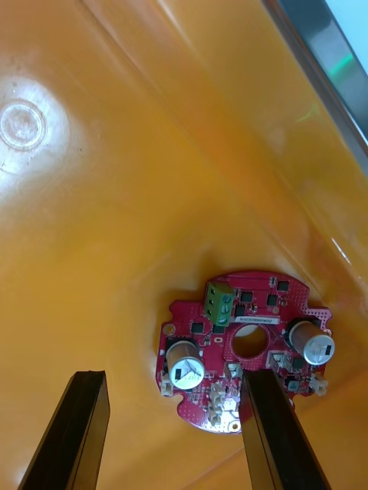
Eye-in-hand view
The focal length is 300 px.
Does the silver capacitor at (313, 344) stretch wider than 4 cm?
no

